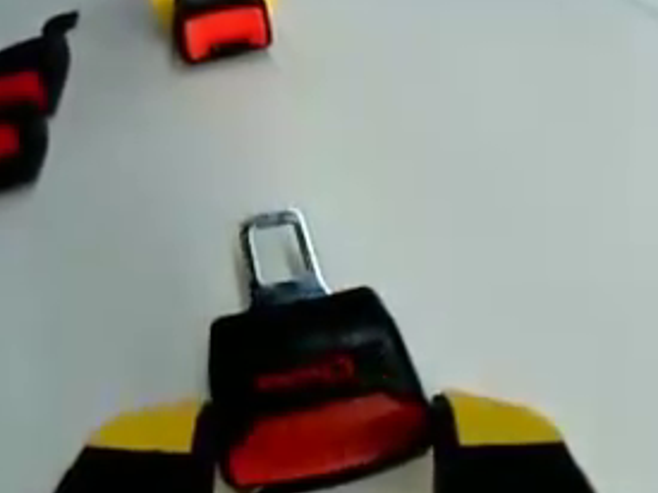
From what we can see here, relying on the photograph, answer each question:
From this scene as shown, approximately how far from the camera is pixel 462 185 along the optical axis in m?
0.199

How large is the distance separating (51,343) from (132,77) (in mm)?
174

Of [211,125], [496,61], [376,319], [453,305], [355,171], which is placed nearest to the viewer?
[376,319]

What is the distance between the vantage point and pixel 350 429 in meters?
0.107

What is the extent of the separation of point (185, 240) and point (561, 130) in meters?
0.178

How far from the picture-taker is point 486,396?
142 millimetres

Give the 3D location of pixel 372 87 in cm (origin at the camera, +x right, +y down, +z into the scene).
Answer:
(2.2, -8.0, 24.7)

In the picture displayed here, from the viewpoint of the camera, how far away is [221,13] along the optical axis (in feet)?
0.801

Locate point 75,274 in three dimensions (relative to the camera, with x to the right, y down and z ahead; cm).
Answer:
(-9.5, 1.2, 17.4)

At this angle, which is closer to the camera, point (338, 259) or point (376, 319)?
point (376, 319)

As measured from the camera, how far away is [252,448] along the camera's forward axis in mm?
105

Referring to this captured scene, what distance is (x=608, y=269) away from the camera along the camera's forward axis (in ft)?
0.552

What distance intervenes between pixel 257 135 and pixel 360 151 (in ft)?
0.158

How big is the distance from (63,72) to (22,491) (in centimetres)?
22.9

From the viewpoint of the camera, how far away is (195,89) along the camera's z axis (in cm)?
25.3

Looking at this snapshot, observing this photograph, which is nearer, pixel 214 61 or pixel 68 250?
pixel 68 250

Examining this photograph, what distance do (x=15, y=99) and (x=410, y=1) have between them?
26.4 cm

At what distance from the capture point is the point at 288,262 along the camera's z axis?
0.569 feet

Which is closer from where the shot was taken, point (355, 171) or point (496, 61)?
point (355, 171)

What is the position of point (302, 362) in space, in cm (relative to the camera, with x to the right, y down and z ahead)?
(-0.6, 2.7, 11.7)

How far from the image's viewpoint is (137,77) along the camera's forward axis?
266mm

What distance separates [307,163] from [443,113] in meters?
0.073

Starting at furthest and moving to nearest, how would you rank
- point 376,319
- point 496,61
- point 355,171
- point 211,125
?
point 496,61 → point 211,125 → point 355,171 → point 376,319
